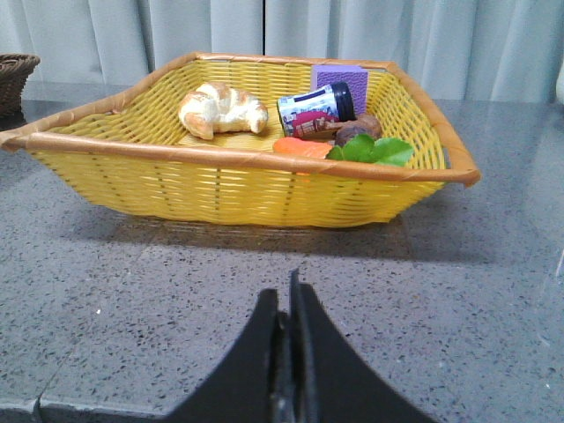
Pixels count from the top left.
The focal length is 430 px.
Wedging a spacer between the purple block at pixel <357, 81> and the croissant, should it be placed just right or left of the croissant in the image?
1: right 2: left
-> 1
If the purple block at pixel <357, 81> and the croissant got mixed up and traded places, where would the croissant sit relative to the purple block at pixel <357, 81> afterward, right or left?
1: left 2: right
-> 2
